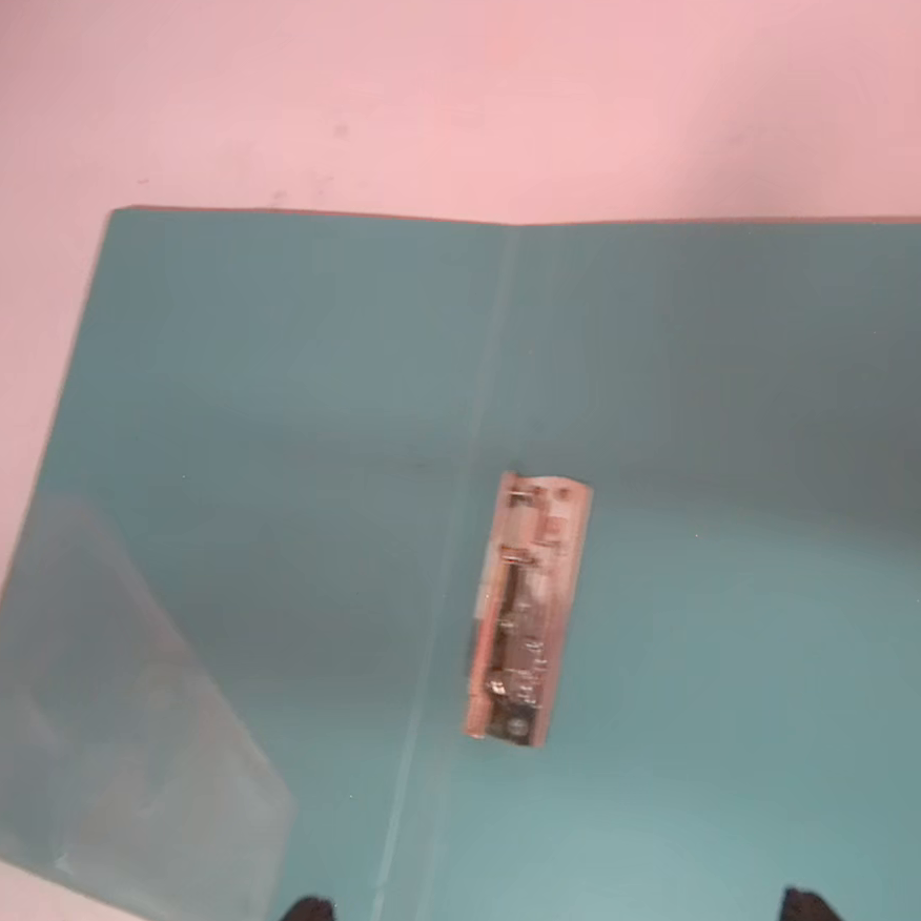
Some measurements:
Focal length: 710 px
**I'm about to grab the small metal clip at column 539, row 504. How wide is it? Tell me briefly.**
Around 1.5 inches, I'd say.

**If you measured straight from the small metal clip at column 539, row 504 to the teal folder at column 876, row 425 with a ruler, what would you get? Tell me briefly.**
Close to 5.1 inches.

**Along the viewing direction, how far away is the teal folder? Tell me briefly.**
Around 10.1 inches.

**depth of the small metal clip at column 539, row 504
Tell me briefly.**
11.4 inches.

